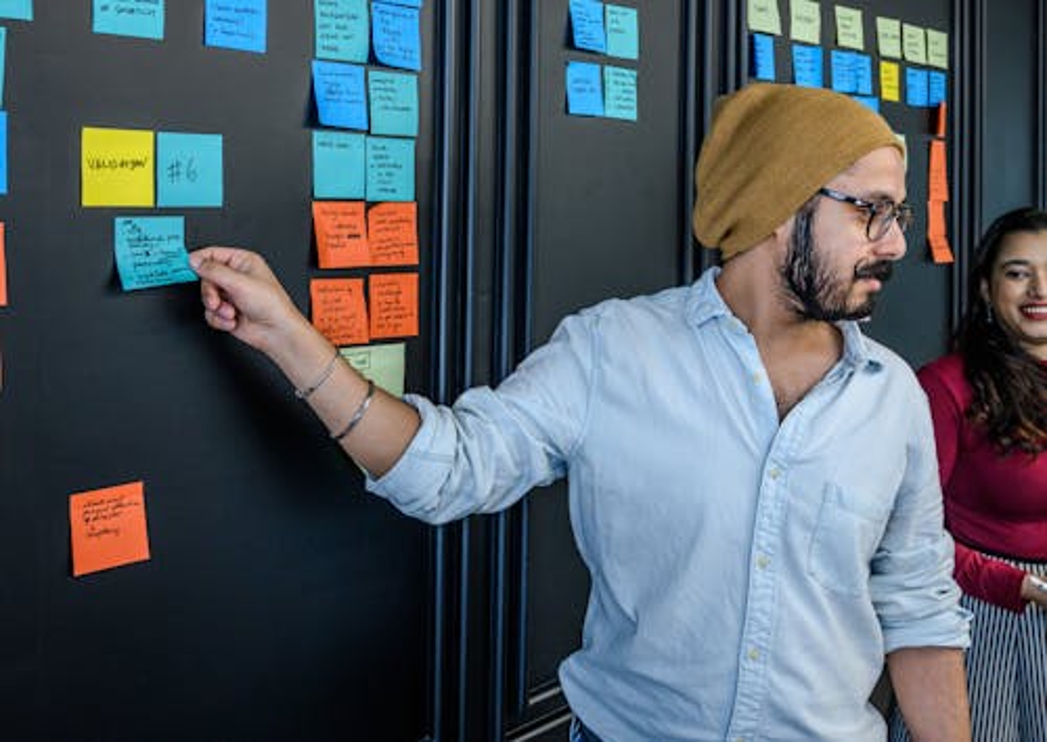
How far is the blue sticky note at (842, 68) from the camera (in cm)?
256.4
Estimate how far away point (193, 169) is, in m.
1.344
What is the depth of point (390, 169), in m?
1.587
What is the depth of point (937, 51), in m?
2.890
